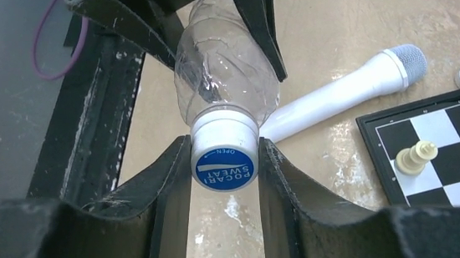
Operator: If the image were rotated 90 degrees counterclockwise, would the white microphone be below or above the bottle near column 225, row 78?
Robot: Above.
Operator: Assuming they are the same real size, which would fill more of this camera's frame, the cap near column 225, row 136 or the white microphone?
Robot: The cap.
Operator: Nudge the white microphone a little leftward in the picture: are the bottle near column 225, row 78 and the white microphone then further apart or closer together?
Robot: Closer together.
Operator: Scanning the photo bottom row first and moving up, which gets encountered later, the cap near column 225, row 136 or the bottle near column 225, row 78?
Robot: The bottle.
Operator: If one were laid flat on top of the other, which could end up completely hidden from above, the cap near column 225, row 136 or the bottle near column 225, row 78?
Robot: The cap.
